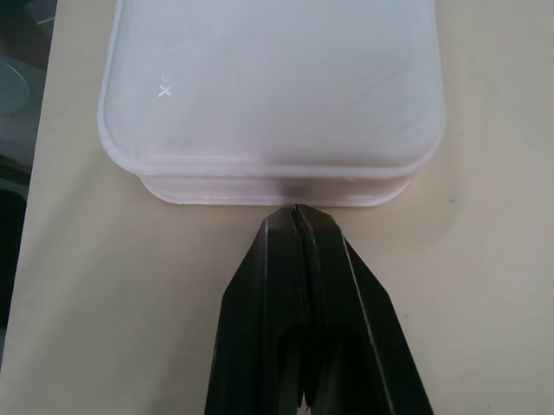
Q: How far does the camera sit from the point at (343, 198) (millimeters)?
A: ~98 millimeters
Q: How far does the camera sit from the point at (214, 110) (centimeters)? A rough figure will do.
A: ~9 centimeters
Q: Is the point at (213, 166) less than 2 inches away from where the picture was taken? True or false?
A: false
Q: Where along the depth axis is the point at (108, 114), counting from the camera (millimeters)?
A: ~86 millimeters
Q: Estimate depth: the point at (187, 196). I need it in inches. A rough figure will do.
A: ~4 inches
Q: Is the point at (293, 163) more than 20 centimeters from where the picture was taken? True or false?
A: false
